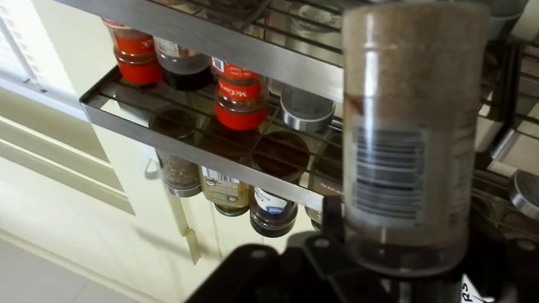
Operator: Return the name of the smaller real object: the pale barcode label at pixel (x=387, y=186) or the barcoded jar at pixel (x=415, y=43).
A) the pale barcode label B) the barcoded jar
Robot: A) the pale barcode label
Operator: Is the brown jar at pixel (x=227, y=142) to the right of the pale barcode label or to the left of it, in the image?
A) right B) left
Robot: B) left
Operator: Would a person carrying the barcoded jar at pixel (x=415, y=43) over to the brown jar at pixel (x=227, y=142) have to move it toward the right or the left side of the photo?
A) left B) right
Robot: A) left
